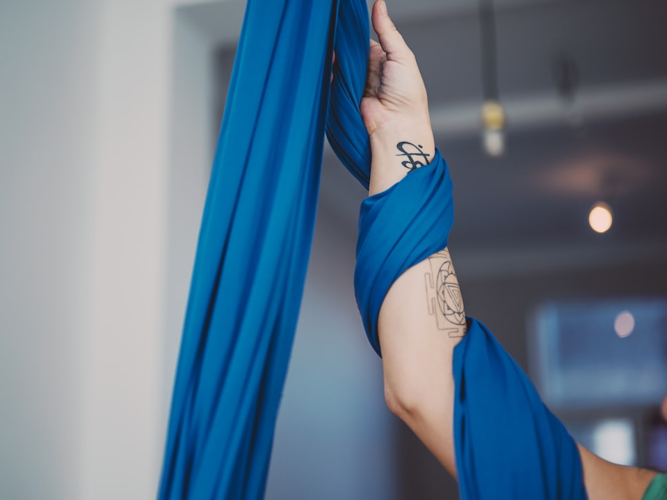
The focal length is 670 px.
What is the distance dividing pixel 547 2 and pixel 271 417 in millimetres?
1793

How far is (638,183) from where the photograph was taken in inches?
170

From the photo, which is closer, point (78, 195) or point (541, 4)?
point (78, 195)

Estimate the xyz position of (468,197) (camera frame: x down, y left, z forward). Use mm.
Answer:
(-365, -944, 4667)

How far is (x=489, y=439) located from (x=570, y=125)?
2.96 m

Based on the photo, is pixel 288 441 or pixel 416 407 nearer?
pixel 416 407

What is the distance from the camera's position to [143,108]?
1.75 m

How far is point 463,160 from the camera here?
3.95m

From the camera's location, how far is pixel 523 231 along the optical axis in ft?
18.0

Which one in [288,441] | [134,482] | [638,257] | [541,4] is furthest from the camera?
[638,257]

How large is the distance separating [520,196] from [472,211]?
0.43m

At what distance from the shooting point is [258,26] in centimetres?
83

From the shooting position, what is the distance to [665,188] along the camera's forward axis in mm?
4417

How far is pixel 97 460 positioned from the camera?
1601 millimetres

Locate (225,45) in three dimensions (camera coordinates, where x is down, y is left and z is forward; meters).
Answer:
(-0.61, 0.32, 1.98)

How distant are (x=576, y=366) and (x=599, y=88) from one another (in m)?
3.28

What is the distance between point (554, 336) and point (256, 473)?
5419 mm

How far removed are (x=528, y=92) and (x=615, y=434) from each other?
3.67 m

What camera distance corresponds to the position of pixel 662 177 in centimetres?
422

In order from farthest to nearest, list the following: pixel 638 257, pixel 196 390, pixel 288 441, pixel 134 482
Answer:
1. pixel 638 257
2. pixel 288 441
3. pixel 134 482
4. pixel 196 390

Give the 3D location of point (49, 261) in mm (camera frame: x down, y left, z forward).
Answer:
(27, 649, 1518)

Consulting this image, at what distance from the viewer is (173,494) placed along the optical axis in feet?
2.34

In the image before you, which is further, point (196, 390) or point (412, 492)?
point (412, 492)
